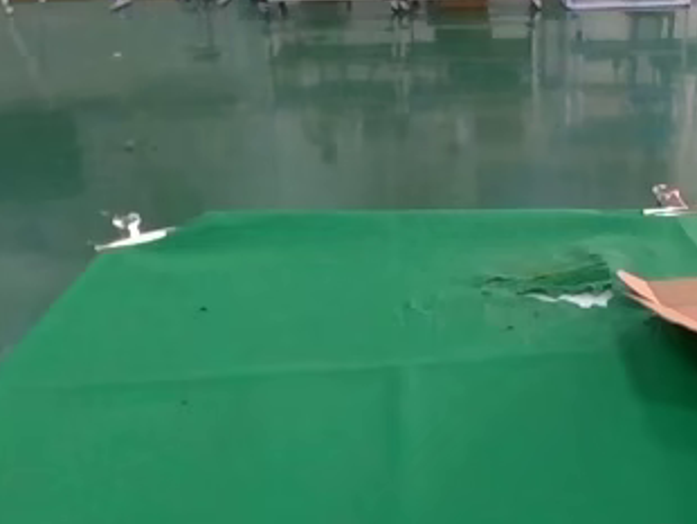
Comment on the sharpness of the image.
Rather soft and slightly blurry.
The polished floor at (x=327, y=136) nearer to the lens than pixel (x=372, y=244)? Format: JSON
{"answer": false}
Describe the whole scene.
A green sheet covers a flat surface in the foreground, with a metal clip at each of its far corners and a torn patch toward the right. Part of a brown cardboard object juts in from the right edge. Beyond the sheet is a shiny, grey-green floor with reflections, and parts of other objects show along the top.
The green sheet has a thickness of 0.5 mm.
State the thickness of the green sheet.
0.5 mm
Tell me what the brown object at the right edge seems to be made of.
It seems to be made of cardboard.
